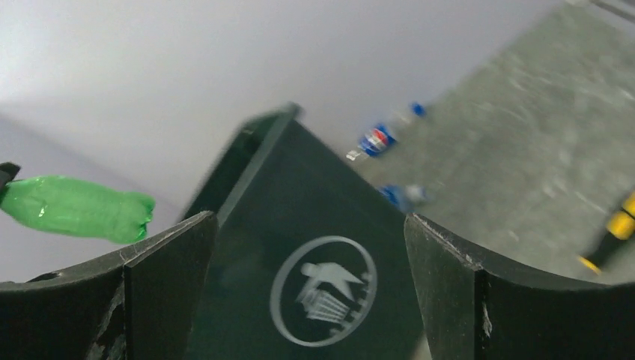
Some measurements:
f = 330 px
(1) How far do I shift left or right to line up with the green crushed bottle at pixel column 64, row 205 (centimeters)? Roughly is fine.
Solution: left by 26 centimeters
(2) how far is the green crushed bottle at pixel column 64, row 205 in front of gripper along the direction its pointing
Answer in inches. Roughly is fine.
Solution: roughly 4 inches
